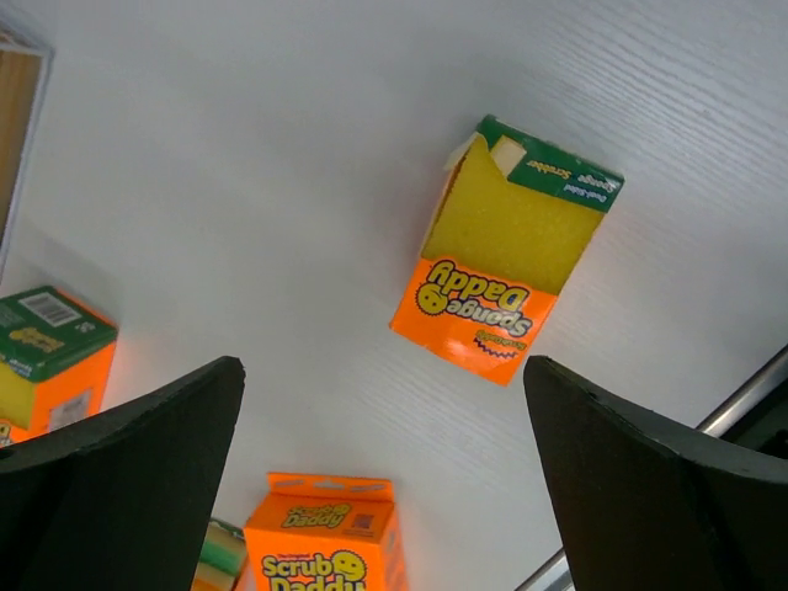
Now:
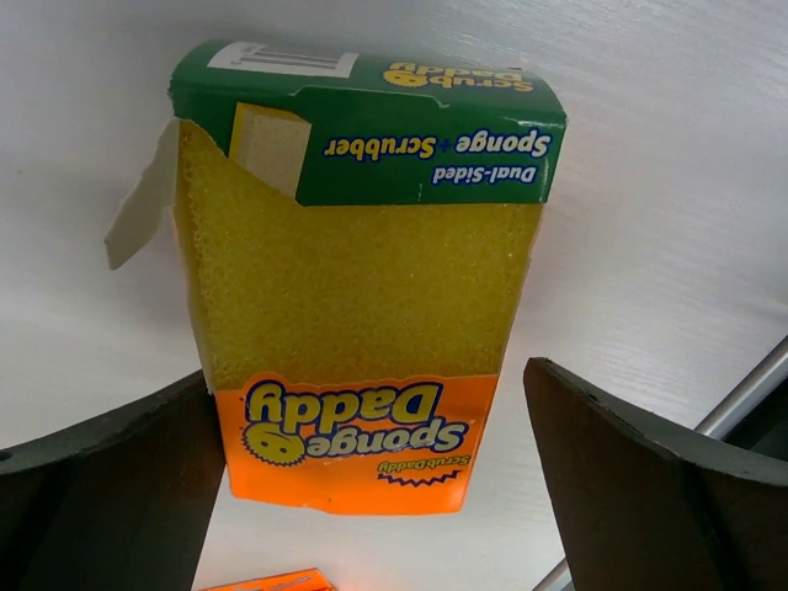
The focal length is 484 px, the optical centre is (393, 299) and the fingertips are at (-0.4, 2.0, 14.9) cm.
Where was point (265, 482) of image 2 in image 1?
[412, 322]
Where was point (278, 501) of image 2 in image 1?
[412, 338]
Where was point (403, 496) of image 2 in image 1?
[480, 359]
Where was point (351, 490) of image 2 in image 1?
[455, 343]
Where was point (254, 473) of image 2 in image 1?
[410, 315]
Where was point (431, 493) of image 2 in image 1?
[496, 363]
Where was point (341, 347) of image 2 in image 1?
[491, 254]
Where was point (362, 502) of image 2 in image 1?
[456, 354]
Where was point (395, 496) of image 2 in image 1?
[476, 358]
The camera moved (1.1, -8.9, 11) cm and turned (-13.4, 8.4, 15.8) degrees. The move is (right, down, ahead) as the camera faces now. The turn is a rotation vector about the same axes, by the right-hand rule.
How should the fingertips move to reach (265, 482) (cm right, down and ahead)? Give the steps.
Match in image 1: (412, 322)
Lens distortion: small
Without the rotation = (412, 322) rotated by (13.4, -8.4, -15.8) degrees = (331, 213)
Shift in y = 213 - 482 = -269 px
Pixels from centre = 213 - 299 = -86 px
Depth = (focal length * move down - pixels from centre * move ahead) / shift = (484 * (-8.9) - (-86) * 11) / (-269) = (-4307.6 - (-946)) / (-269) = -3361.6 / (-269) = 12.5 cm
Right of the camera = (x - centre x) * depth / focal length = (265 - 393) * 12.5 / 484 = -3.3 cm
Down from the camera = (y - centre y) * depth / focal length = (482 - 299) * 12.5 / 484 = 4.7 cm
Offset = (right, down, depth) - fingertips = (-3.3, 4.7, 12.5) - (-0.4, 2.0, 14.9) = (-2.9, 2.7, -2.4) cm
If I closed now, would that point be between the fingertips? maybe
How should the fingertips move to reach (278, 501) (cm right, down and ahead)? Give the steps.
Match in image 1: (412, 338)
Lens distortion: small
Without the rotation = (412, 338) rotated by (13.4, -8.4, -15.8) degrees = (336, 228)
Shift in y = 228 - 501 = -273 px
Pixels from centre = 228 - 299 = -71 px
Depth = (focal length * move down - pixels from centre * move ahead) / shift = (484 * (-8.9) - (-71) * 11) / (-273) = (-4307.6 - (-781)) / (-273) = -3526.6 / (-273) = 12.9 cm
Right of the camera = (x - centre x) * depth / focal length = (278 - 393) * 12.9 / 484 = -3.1 cm
Down from the camera = (y - centre y) * depth / focal length = (501 - 299) * 12.9 / 484 = 5.4 cm
Offset = (right, down, depth) - fingertips = (-3.1, 5.4, 12.9) - (-0.4, 2.0, 14.9) = (-2.7, 3.4, -2.0) cm
If I closed now, would that point be between the fingertips? maybe
